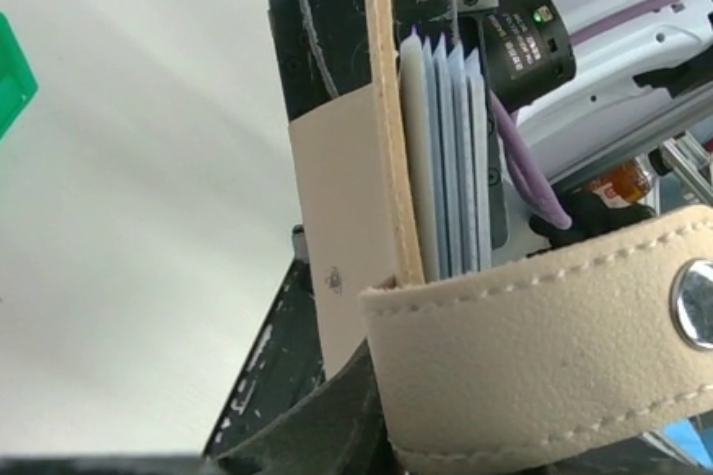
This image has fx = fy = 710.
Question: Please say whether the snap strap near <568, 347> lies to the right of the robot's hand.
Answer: Yes.

